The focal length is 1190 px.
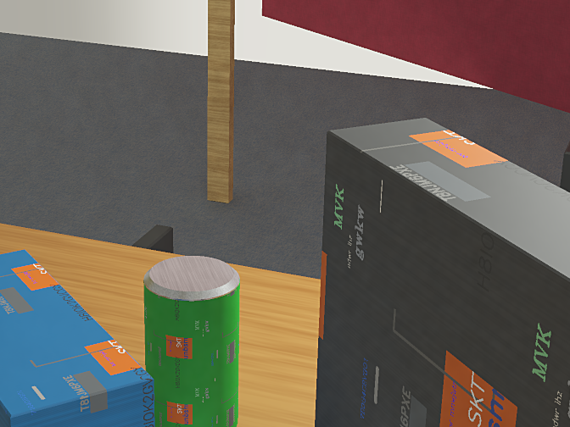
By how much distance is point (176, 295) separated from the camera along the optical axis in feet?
2.588

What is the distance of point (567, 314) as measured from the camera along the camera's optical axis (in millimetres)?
414

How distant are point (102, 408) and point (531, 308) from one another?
18.9cm

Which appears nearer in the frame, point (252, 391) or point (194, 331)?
point (194, 331)

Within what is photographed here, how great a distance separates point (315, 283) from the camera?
43.02 inches

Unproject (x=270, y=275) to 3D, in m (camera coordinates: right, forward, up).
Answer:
(-0.014, 1.105, -0.058)

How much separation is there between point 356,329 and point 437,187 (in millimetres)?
99

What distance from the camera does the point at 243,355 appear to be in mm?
964

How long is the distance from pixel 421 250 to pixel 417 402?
0.070 metres

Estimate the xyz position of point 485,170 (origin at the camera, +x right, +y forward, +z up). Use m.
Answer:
(0.085, 0.510, 0.018)

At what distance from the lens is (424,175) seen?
0.502 meters

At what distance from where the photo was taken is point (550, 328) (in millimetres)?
424

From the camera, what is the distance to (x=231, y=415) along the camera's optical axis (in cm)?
84.1

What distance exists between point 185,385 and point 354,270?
29.3cm

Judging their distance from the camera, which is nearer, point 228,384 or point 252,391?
point 228,384

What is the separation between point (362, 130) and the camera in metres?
0.557

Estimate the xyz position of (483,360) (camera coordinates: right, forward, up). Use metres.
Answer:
(0.077, 0.465, -0.057)

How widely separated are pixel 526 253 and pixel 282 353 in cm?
55.4

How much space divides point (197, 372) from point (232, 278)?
2.69 inches

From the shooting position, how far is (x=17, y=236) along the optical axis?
1.173m
